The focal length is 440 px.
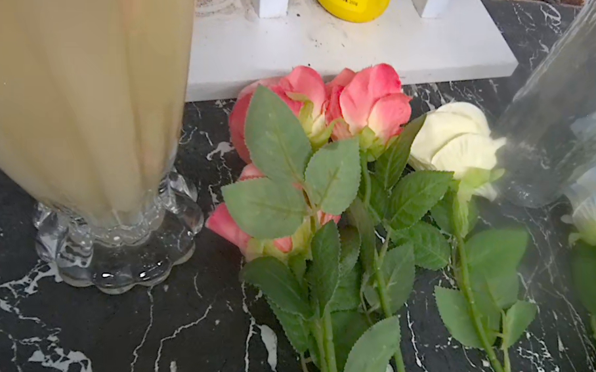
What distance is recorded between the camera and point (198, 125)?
346 mm

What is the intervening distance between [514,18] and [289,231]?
39.2 cm

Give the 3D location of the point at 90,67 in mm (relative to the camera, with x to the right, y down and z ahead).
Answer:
(-60, -32, 149)

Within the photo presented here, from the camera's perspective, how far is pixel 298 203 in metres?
0.265

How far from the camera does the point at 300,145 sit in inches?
11.22

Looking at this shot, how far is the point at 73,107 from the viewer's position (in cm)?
16.1

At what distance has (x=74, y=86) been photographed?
0.504 ft

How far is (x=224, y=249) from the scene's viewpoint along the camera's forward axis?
11.61 inches

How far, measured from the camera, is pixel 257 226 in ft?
0.872

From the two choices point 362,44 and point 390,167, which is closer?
point 390,167

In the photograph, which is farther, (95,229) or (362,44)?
(362,44)

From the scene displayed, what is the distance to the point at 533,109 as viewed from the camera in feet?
1.010

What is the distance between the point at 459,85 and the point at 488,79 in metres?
0.036

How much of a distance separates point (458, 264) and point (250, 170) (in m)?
0.160

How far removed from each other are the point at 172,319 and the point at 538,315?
25.2cm

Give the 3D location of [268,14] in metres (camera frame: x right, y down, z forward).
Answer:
(-0.020, -0.130, 0.397)

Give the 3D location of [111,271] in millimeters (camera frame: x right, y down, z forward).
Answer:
(-103, 48, 266)

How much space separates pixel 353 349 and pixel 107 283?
0.469 ft

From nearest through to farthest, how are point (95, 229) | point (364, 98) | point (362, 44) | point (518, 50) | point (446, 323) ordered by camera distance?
point (95, 229) < point (446, 323) < point (364, 98) < point (362, 44) < point (518, 50)

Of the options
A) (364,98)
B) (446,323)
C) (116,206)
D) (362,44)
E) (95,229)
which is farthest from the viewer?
(362,44)

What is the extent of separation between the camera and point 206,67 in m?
0.358

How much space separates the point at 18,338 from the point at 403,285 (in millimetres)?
220

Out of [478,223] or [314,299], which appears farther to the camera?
[478,223]
